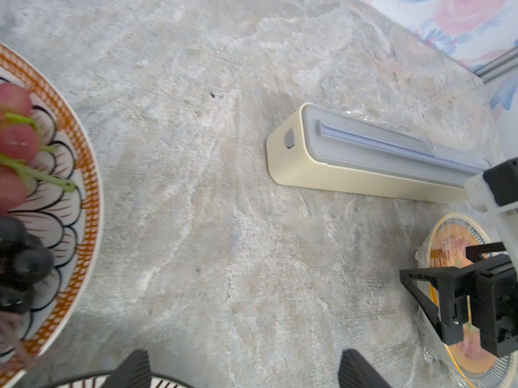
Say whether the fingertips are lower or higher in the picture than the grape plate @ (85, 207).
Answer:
Lower.
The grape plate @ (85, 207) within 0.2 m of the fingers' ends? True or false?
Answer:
True.
